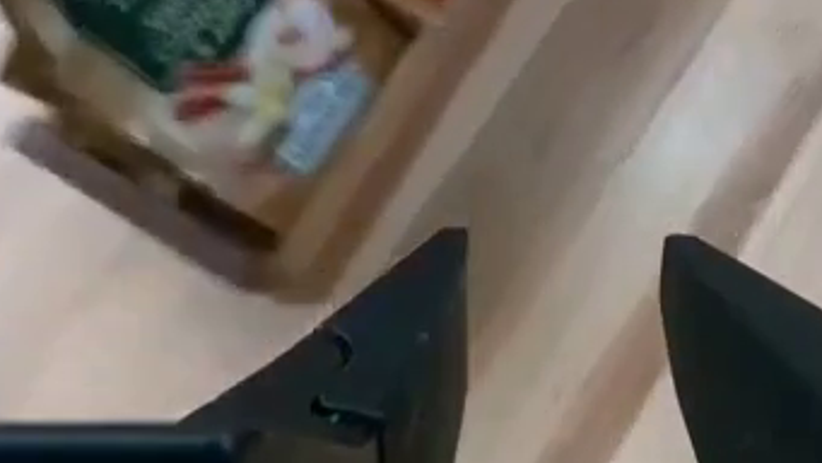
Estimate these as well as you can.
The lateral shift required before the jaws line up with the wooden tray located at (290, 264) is 64 mm left.
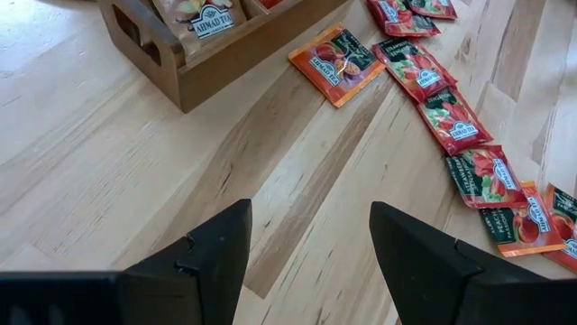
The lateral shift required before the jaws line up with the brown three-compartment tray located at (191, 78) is 75 mm left.
